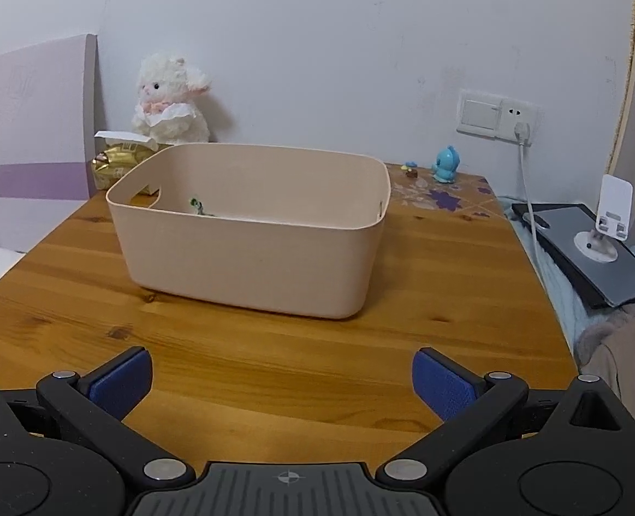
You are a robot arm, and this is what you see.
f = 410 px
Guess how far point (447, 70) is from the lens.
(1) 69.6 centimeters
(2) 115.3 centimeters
(1)
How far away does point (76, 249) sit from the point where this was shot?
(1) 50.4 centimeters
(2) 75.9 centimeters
(1)
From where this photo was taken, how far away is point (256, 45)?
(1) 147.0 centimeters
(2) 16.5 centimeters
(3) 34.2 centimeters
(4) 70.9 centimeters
(4)
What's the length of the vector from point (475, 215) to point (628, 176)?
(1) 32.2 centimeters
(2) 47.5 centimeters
(2)
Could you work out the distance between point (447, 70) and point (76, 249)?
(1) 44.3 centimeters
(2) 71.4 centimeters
(2)
